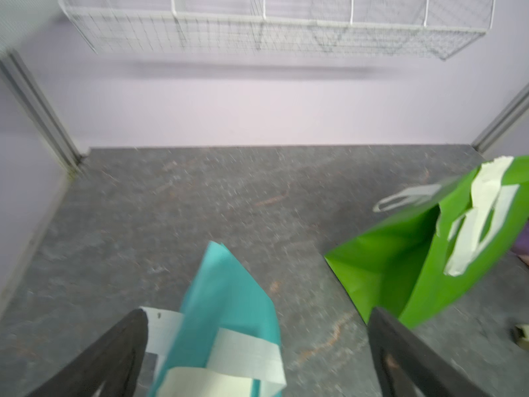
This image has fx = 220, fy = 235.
**If I'm looking through this camera, how far away is the green bag at (413, 263)?**
0.272 m

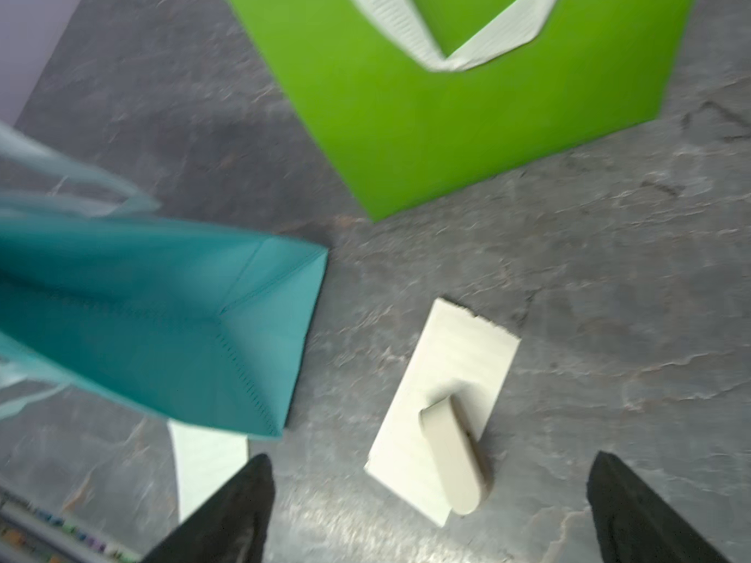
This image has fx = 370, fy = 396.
**If I'm looking through this camera, how far away is the green bag at (415, 127)?**
0.245 m

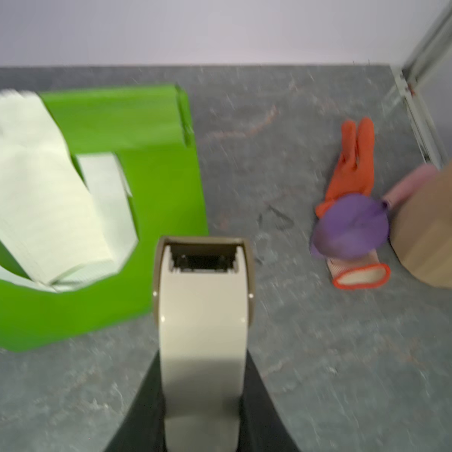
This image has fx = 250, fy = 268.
**If I'm looking through this camera, how far away is the plant pot at (448, 259)?**
0.265 m

